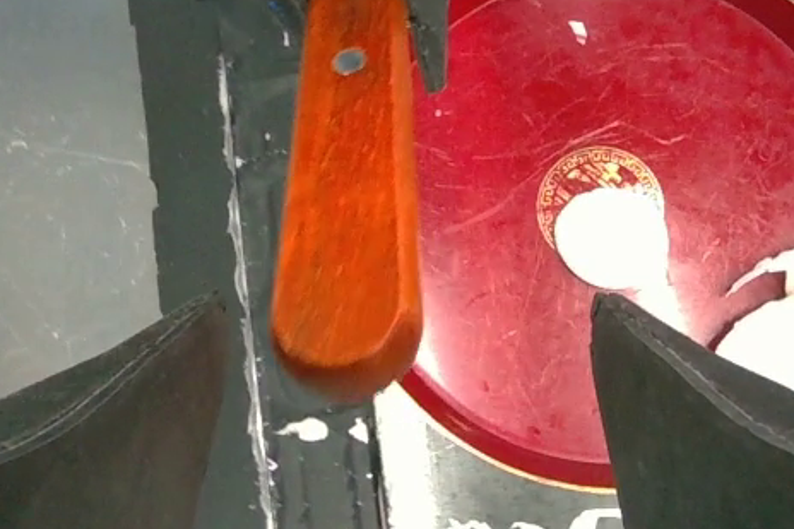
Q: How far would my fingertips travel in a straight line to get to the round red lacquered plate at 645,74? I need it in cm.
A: 32.6
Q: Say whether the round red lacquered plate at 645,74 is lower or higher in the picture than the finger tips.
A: higher
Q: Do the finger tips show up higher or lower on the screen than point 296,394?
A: higher
